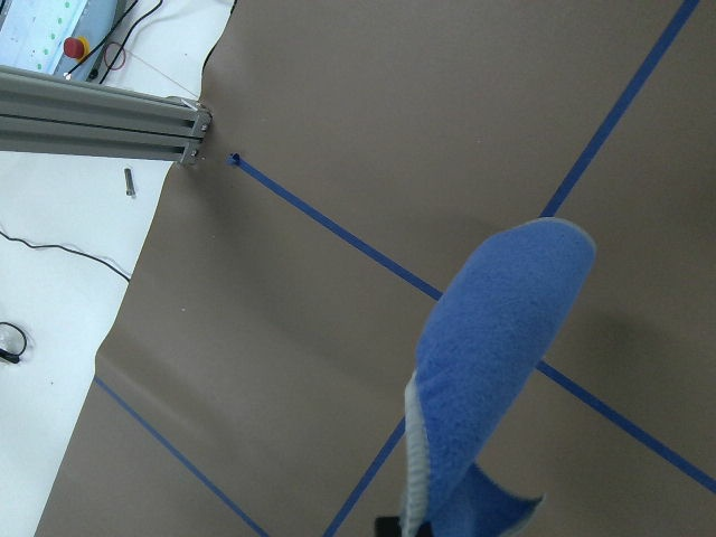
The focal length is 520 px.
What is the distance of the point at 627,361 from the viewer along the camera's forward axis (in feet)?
1.501

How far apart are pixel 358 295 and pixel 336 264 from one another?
4.2 centimetres

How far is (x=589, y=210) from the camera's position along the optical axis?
1.486 ft

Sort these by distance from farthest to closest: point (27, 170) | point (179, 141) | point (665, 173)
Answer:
point (27, 170)
point (179, 141)
point (665, 173)

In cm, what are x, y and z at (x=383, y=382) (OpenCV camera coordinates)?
(2.6, 12.5, 56.0)

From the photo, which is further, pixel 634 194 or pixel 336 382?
pixel 336 382

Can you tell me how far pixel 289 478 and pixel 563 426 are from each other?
13.01 inches

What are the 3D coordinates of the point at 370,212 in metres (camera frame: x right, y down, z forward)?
(0.012, -0.057, 0.537)

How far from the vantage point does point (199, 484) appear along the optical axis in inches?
27.37

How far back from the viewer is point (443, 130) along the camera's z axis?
0.494 meters

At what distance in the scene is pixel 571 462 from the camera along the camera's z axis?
0.490 meters

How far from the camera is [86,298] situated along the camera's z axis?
0.889m

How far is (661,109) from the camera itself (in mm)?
420

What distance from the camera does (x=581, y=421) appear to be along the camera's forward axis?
0.481 metres

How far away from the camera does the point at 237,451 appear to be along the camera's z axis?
659 millimetres

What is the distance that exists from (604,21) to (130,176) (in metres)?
0.678

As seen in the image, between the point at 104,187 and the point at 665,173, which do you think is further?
the point at 104,187

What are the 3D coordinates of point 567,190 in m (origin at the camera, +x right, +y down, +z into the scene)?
(0.184, -0.067, 0.458)

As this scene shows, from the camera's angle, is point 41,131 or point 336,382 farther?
point 336,382

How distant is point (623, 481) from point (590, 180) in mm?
276

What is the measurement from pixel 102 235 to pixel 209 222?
332 mm

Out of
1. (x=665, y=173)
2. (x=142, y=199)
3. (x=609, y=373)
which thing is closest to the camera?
(x=665, y=173)

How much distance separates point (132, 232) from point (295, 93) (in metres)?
0.418
